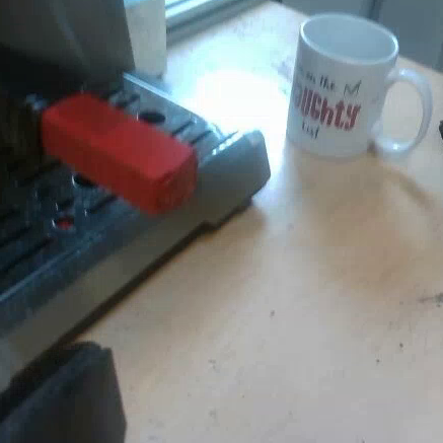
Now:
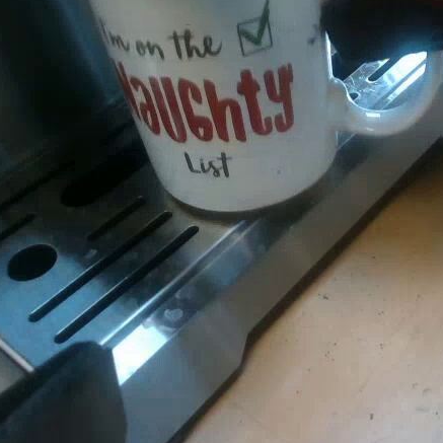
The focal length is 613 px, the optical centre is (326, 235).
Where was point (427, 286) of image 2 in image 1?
[177, 339]
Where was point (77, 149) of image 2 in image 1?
out of view
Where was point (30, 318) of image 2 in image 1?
out of view
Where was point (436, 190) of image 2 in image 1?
[199, 260]
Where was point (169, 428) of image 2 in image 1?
out of view
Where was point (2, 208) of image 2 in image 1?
out of view
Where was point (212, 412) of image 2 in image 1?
out of view
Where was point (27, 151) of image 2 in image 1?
out of view
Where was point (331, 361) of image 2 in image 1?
hidden
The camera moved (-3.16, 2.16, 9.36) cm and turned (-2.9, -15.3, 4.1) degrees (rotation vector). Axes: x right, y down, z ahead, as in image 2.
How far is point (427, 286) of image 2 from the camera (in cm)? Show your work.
Match in image 1: (177, 339)
Lens distortion: small
Without the rotation = (177, 339) rotated by (2.9, 15.3, -4.1) degrees = (350, 309)
Shift in x = 350 − 427 = -77 px
Pixels from centre = 350 − 326 = 24 px
Depth = (focal length × move right − pixels from centre × move ahead) ÷ shift = (613 × (-3.16) − 24 × 9.36) ÷ (-77) = (-1937.08 − 224.64) ÷ (-77) = -2161.72 ÷ (-77) = 28.1 cm
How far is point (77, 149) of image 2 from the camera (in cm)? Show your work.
Match in image 1: out of view, so can't triangulate
Depth by eye ≈ 28.4 cm
